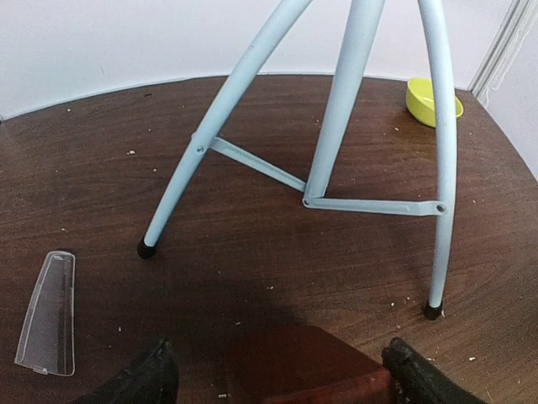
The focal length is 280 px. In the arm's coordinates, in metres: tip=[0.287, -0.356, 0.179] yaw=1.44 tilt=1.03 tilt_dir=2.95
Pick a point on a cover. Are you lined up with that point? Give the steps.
Cover: at (49, 316)
Where the gripper would land, going straight down: (260, 372)
Error right in the image ≈ -0.234 m
Error up in the image ≈ 0.024 m
Image right, in the arm's axes = (cos(yaw), sin(yaw)) = (cos(1.44), sin(1.44)) = (0.130, 0.991)
Image up, in the arm's axes = (-sin(yaw), cos(yaw)) = (-0.991, 0.130)
Move = error right * image right + error up * image up = -0.234 * (0.130, 0.991) + 0.024 * (-0.991, 0.130) = (-0.054, -0.229) m
Goal = tip + move = (0.287, -0.356) + (-0.054, -0.229) = (0.233, -0.585) m
Distance to move = sqrt((-0.054)^2 + (-0.229)^2) = 0.235 m
Lined up (within 0.02 m)? 0.235 >= 0.02, so no
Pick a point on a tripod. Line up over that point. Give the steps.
Tripod: at (340, 109)
Where the gripper would land, going straight down: (260, 372)
Error right in the image ≈ 0.045 m
Error up in the image ≈ 0.159 m
Image right, in the arm's axes = (cos(yaw), sin(yaw)) = (cos(1.44), sin(1.44)) = (0.130, 0.991)
Image up, in the arm's axes = (-sin(yaw), cos(yaw)) = (-0.991, 0.130)
Move = error right * image right + error up * image up = 0.045 * (0.130, 0.991) + 0.159 * (-0.991, 0.130) = (-0.152, 0.065) m
Goal = tip + move = (0.287, -0.356) + (-0.152, 0.065) = (0.135, -0.291) m
Distance to move = sqrt((-0.152)^2 + 0.065^2) = 0.165 m
Lined up already (within 0.02 m)? 0.165 >= 0.02, so no
